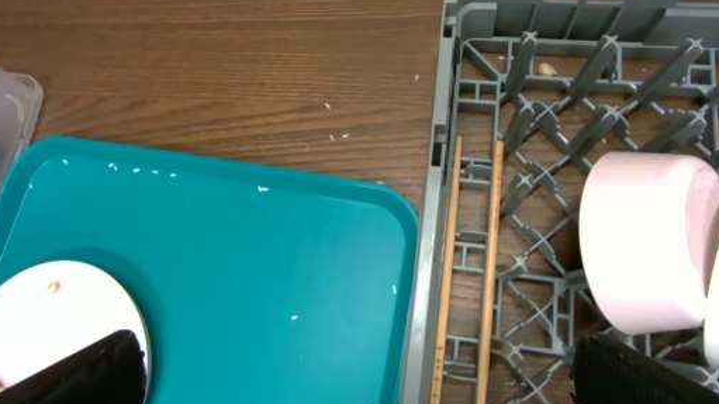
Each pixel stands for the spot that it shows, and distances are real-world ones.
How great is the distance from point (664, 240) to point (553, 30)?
0.217 m

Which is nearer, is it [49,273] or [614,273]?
[614,273]

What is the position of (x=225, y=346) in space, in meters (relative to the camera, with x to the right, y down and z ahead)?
(-0.112, 0.121, 0.385)

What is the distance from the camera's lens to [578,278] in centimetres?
33.3

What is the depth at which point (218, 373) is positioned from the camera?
1.247 feet

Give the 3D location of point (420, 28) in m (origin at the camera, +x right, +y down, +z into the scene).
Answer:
(0.059, -0.168, 0.437)

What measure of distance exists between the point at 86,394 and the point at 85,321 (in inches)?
15.48

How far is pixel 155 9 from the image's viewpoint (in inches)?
19.48

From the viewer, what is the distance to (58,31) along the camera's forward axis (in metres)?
0.508

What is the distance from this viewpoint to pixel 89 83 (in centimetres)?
48.3

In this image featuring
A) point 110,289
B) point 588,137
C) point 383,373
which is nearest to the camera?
point 588,137

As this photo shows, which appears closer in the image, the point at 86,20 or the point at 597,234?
the point at 597,234

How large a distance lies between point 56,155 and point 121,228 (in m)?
0.114

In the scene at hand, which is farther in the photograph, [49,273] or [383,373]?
[49,273]

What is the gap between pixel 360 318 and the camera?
37.3 centimetres

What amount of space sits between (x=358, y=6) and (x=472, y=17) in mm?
133

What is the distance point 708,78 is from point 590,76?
110mm

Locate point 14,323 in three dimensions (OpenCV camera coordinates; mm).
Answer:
(-315, 111, 416)

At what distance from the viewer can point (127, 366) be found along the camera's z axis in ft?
0.295

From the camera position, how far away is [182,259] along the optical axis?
1.347 ft

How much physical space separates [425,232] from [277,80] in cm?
24.6

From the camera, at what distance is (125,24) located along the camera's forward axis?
0.495 metres

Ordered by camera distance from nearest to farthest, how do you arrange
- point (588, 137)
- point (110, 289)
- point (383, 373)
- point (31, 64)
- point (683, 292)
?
point (683, 292) → point (588, 137) → point (383, 373) → point (110, 289) → point (31, 64)
